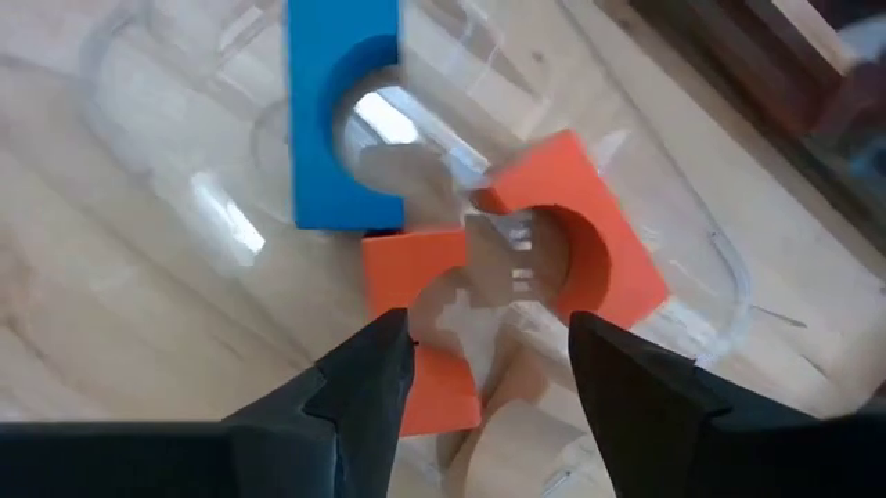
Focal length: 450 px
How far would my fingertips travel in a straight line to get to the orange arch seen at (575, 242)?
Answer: 5.8 centimeters.
